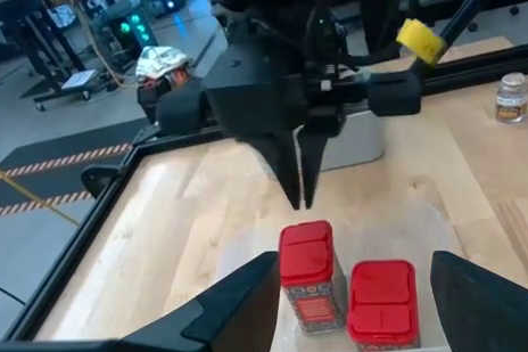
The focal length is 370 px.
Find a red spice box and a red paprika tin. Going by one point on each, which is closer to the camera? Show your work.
Red spice box: pixel (382, 325), depth ≈ 24.4 cm
Red paprika tin: pixel (312, 275), depth ≈ 28.1 cm
Compare the depths: 24.4 < 28.1
Answer: red spice box
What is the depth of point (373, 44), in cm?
87.7
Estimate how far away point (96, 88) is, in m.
3.920
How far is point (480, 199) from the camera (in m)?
0.425
